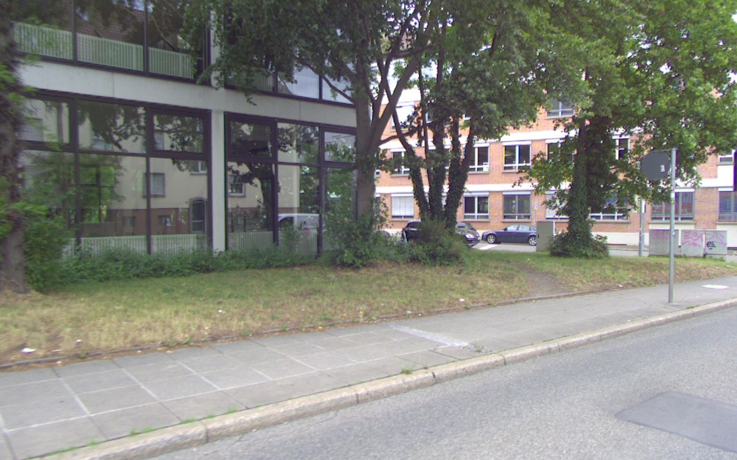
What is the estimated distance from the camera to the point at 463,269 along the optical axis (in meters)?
12.5

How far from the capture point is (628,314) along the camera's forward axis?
8973 millimetres

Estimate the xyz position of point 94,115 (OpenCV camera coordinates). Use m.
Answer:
(-6.44, -2.59, 12.73)

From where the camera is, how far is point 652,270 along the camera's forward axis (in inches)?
598

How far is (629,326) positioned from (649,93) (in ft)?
30.0

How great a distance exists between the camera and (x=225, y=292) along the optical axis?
8.45 meters

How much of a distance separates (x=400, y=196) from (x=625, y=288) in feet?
111

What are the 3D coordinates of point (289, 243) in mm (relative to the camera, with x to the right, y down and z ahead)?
(-2028, 345, 13923)

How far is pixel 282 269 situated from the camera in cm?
1199

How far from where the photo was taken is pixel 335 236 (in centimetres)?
1275

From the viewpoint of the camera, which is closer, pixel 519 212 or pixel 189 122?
pixel 189 122

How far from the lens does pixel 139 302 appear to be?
23.9 ft

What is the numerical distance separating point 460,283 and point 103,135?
1192 cm

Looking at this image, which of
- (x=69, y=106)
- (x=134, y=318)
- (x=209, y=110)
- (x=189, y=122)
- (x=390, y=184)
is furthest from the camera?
(x=390, y=184)

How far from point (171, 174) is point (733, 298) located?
16.1 m

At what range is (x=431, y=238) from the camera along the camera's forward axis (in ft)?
46.1

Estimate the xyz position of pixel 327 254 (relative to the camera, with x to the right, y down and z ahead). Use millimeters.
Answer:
(-981, 581, 13077)

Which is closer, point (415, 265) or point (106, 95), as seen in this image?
point (106, 95)

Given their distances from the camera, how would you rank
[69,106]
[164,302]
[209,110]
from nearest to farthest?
1. [164,302]
2. [69,106]
3. [209,110]

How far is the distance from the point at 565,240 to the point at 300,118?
34.5 feet

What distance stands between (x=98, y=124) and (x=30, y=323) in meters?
9.66

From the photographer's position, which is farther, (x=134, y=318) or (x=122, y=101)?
(x=122, y=101)

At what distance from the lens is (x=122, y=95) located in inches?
440
